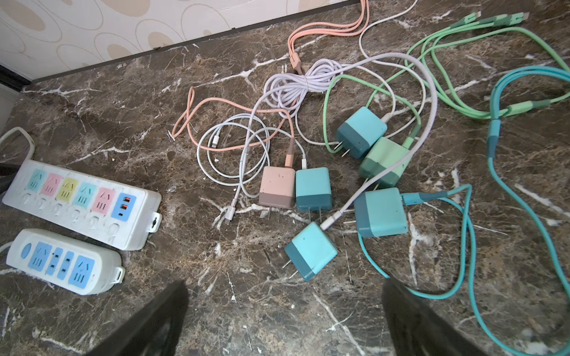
The Euclidean distance from the surface at (183, 274) to the surface at (141, 60) measures 41.8 cm.
From the viewpoint of this photo, the surface at (221, 290) is 24.7 cm away.
Going straight from the surface at (200, 117) to the surface at (135, 250) covers 21.5 cm.
In camera coordinates, the surface at (135, 250) has a depth of 29.3 cm.
Relative to the camera, the surface at (200, 117) sits at a depth of 33.7 cm.
